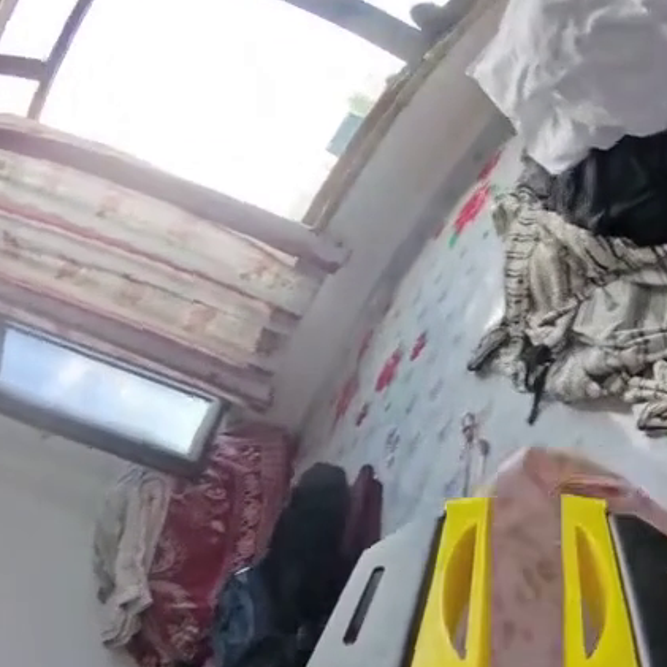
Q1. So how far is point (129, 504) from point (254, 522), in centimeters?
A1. about 50.4 cm

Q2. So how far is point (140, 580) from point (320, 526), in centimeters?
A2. about 98.9 cm

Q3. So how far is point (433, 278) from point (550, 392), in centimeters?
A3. about 80.6 cm

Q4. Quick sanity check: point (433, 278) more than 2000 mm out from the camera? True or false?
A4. false

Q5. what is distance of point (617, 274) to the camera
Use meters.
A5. about 0.436 m

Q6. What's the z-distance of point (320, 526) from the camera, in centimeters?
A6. about 75.6 cm

